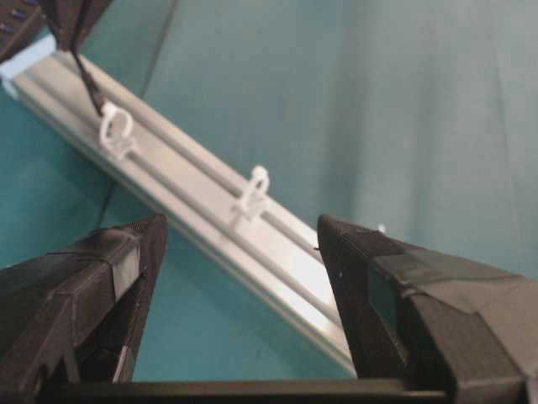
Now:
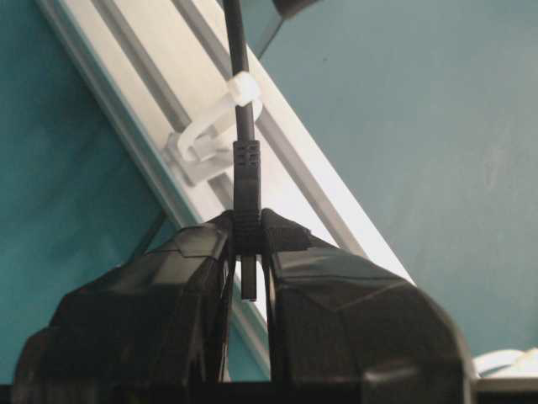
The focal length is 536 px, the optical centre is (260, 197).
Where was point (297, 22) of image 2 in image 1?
[159, 73]
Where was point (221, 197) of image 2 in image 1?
[132, 160]
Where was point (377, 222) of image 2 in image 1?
[222, 155]
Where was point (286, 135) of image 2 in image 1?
[157, 126]
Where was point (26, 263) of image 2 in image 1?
[56, 218]
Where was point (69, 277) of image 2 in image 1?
[77, 219]
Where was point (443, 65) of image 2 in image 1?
[246, 68]
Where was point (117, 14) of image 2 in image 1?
[64, 99]
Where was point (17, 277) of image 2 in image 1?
[54, 225]
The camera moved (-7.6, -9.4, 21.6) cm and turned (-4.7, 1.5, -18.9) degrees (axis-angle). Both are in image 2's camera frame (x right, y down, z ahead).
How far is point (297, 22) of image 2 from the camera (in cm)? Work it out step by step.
Match in image 1: (159, 73)
Lens distortion: small
With the camera's turn undone = (159, 73) rotated by (4.7, -1.5, 18.9) degrees = (196, -4)
Parallax in x = 196 - 297 = -101 px
Pixels from centre = 196 - 260 = -64 px
Depth = (focal length · move right - pixels from centre · move ahead) / parallax = (536 · (-7.6) - (-64) · 21.6) / (-101) = (-4073.6 - (-1382.4)) / (-101) = -2691.2 / (-101) = 26.6 cm
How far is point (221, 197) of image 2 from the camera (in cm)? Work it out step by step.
Match in image 1: (132, 160)
Lens distortion: small
With the camera's turn undone = (132, 160) rotated by (4.7, -1.5, 18.9) degrees = (142, 73)
Parallax in y = 73 - 197 = -124 px
Pixels from centre = 73 - 197 = -124 px
Depth = (focal length · move down - pixels from centre · move ahead) / parallax = (536 · (-9.4) - (-124) · 21.6) / (-124) = (-5038.4 - (-2678.4)) / (-124) = -2360 / (-124) = 19.0 cm
